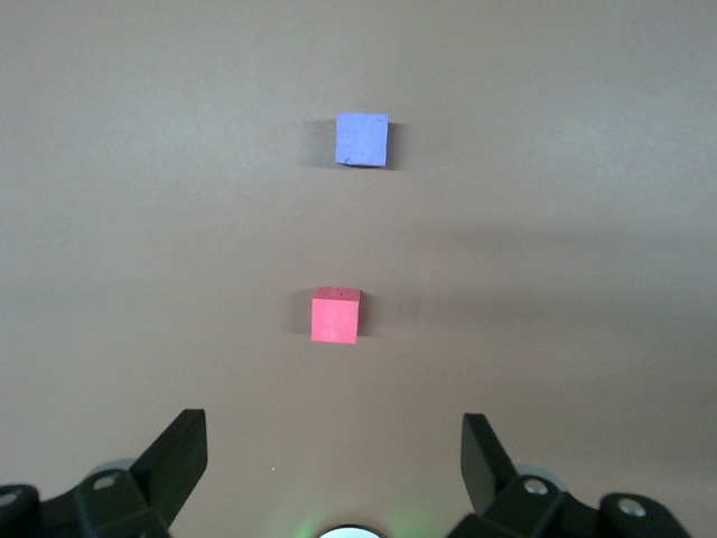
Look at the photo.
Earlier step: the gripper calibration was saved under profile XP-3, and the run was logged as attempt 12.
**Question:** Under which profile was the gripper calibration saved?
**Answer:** Profile XP-3

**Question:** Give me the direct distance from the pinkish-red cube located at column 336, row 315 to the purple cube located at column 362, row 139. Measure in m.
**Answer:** 0.223

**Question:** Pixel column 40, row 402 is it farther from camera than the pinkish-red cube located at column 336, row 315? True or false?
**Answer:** True.

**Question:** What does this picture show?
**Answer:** It shows a blue cube and a pink cube on a plain greyish surface, with black gripper fingers at the bottom edge.

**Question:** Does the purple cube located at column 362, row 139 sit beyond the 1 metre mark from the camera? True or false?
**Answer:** False.

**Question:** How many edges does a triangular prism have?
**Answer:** A triangular prism has nine edges.

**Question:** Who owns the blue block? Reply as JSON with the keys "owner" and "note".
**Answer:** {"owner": null, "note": "The photo can't tell who owns the blue block."}

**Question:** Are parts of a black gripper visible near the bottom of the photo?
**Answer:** Yes, black gripper parts are visible at the bottom left and bottom right.

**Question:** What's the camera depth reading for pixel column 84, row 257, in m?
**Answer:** 0.620

